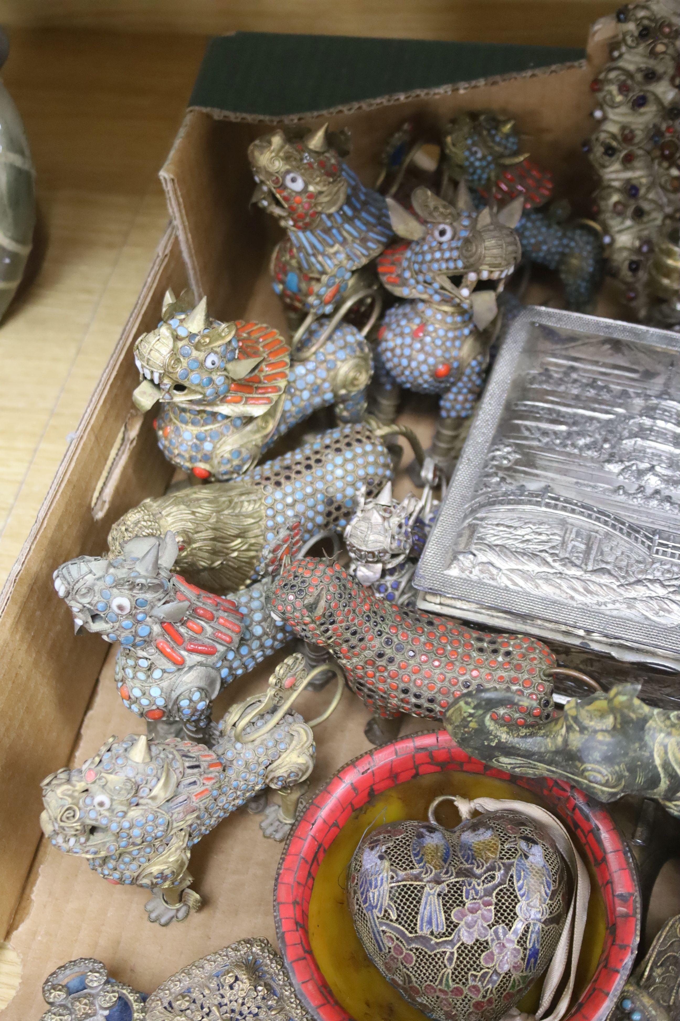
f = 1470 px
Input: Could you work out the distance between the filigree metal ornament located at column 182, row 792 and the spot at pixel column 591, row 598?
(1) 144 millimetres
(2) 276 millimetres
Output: (1)
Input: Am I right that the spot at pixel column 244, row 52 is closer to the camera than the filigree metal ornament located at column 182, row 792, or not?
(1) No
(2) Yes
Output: (1)
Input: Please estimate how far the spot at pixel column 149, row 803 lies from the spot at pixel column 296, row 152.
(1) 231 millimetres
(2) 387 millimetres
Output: (1)
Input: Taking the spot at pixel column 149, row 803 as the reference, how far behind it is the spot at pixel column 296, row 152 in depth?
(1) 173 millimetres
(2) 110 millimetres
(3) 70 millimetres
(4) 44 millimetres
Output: (3)
